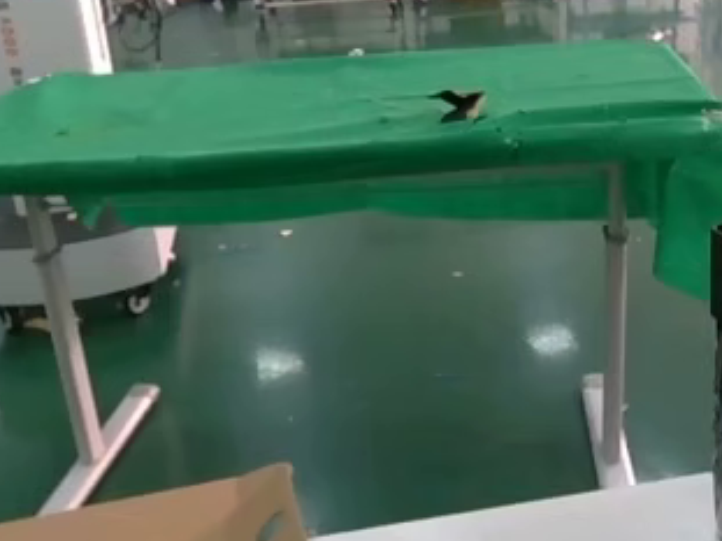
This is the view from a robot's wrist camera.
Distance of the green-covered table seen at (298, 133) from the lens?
The green-covered table seen at (298, 133) sits about 1.23 metres away.
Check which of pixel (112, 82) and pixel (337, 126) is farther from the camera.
My answer is pixel (112, 82).
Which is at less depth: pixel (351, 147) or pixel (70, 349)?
Pixel (351, 147) is closer to the camera.
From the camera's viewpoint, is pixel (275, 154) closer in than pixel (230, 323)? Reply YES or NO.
YES
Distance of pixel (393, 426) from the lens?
Estimated at 1.94 metres.
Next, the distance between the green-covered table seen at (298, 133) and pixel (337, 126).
About 0.06 metres apart.
